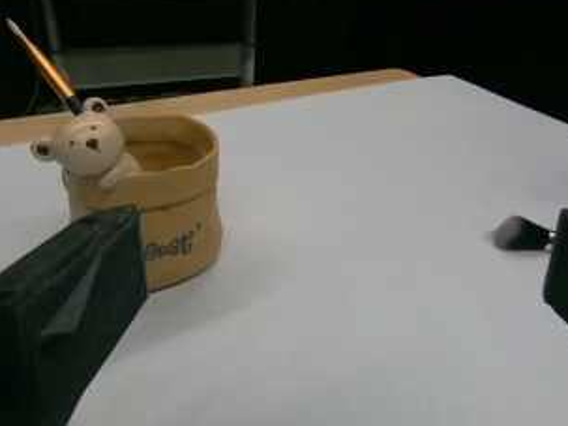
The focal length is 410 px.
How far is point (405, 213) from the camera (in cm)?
32.2
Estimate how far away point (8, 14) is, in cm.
128.5
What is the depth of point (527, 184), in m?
0.385
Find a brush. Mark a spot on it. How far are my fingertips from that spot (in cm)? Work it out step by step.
Where the fingertips would meet: pixel (339, 228), depth ≈ 11.4 cm
Brush: pixel (520, 235), depth ≈ 29.0 cm
Ahead = object depth - fingertip depth = 29.0 - 11.4 = 17.6 cm
Right of the fingertips ≈ 14.5 cm
Down from the fingertips ≈ 1.7 cm
Total distance = √(ahead² + right² + down²) = √(17.6² + 14.5² + 1.7²) = 22.9 cm
